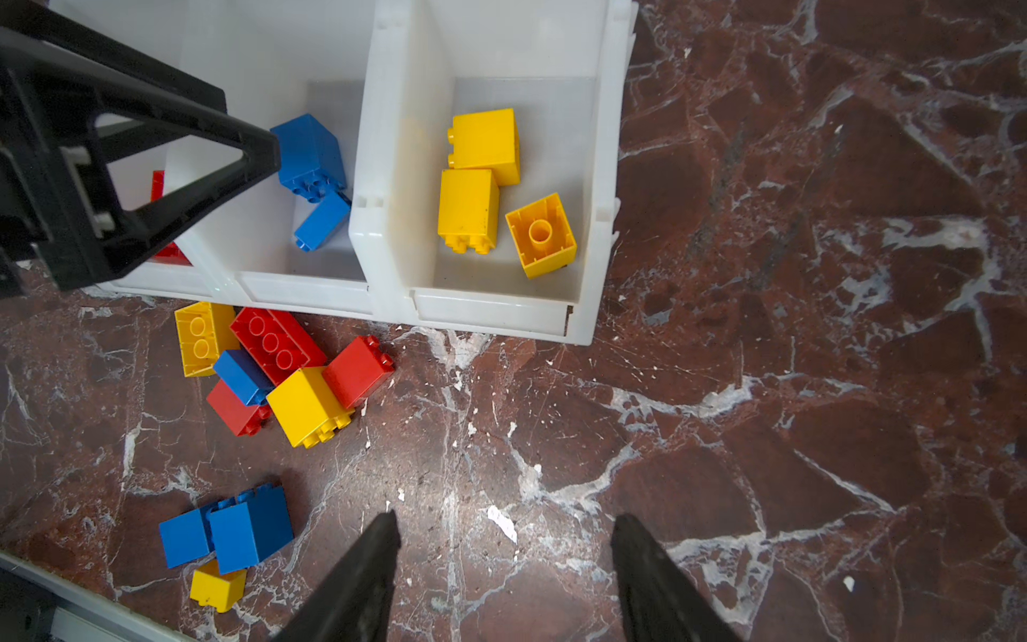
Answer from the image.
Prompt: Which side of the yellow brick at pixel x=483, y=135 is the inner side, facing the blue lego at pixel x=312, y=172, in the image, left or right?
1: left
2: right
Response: 1

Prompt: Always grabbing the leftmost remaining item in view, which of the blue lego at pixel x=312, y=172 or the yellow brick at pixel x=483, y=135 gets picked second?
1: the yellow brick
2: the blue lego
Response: 1

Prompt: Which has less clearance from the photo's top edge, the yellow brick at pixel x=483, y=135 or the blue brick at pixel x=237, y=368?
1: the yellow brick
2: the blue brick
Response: 1

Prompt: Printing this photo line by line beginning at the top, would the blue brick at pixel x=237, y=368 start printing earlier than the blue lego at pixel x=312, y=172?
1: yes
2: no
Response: 2

